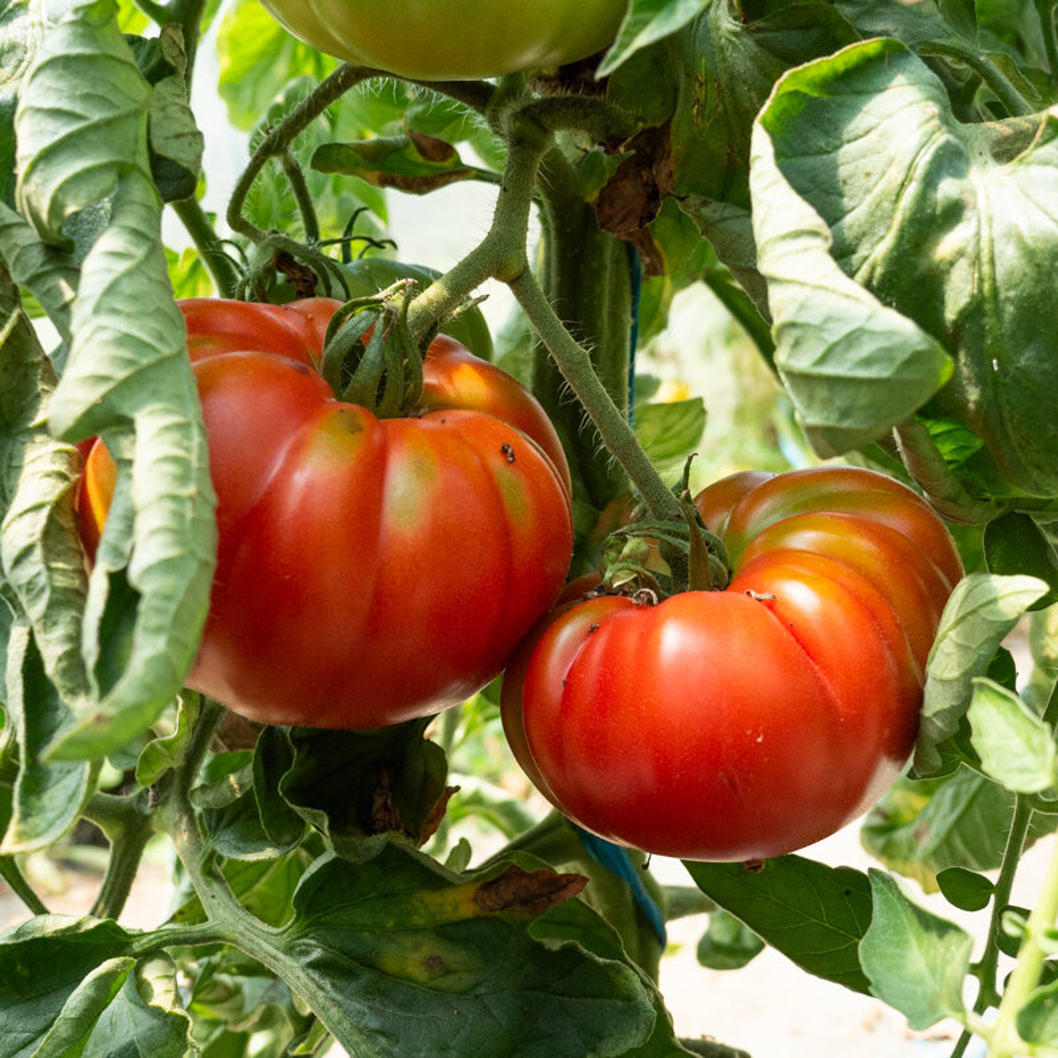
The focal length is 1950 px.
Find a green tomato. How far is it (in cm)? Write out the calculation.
Pixel: (423, 275)
Endpoints: (341, 265), (491, 337)
Apparent size = √((491 − 341)² + (337 − 265)²) = 166 px
Real size ≈ 4.2 cm
Distance = focal length × real size / apparent size = 1950 × 4.2 / 166 = 49.3 cm
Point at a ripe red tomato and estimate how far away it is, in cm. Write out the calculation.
Pixel: (361, 525)
Endpoints: (183, 303), (500, 668)
Apparent size = √((500 − 183)² + (668 − 303)²) = 483 px
Real size ≈ 9.4 cm
Distance = focal length × real size / apparent size = 1950 × 9.4 / 483 = 38.0 cm
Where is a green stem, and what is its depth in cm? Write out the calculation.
Pixel: (594, 400)
Endpoints: (520, 278), (673, 519)
Apparent size = √((673 − 520)² + (519 − 278)²) = 285 px
Real size ≈ 6.1 cm
Distance = focal length × real size / apparent size = 1950 × 6.1 / 285 = 41.7 cm
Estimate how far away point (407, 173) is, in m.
0.511
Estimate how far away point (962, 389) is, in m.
0.375
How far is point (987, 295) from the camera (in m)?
0.368
